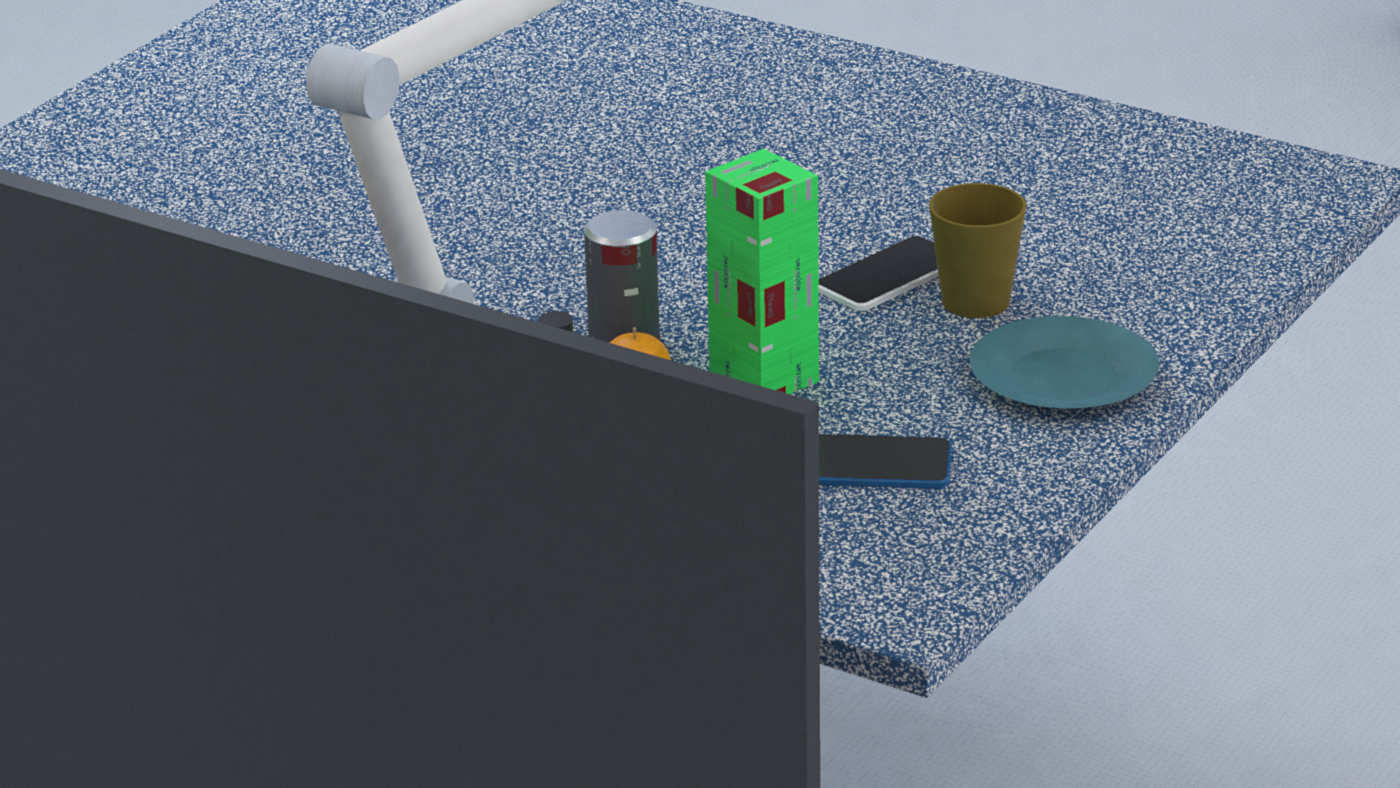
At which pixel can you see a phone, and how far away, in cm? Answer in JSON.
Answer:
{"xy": [884, 461], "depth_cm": 332.3}

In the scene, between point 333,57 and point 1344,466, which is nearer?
point 333,57

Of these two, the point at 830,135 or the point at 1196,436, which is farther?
the point at 1196,436

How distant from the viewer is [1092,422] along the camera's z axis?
3.391 metres

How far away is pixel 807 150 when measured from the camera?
3.873 meters

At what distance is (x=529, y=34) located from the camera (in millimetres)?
4130

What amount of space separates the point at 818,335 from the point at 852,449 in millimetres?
142

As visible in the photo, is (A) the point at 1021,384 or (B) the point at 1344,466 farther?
(B) the point at 1344,466

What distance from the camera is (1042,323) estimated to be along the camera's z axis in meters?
3.518

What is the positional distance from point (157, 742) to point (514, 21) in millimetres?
698

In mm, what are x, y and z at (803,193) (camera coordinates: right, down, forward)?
(91, -175, 3356)

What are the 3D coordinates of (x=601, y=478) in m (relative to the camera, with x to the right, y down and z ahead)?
(-0.074, 0.063, 2.866)

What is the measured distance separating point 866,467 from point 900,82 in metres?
0.797

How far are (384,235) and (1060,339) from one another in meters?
0.640

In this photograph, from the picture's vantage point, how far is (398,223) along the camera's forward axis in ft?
10.770

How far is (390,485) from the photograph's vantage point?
9.809ft

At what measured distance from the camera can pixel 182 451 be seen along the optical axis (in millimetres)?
3102

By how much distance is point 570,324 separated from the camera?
3.277 m
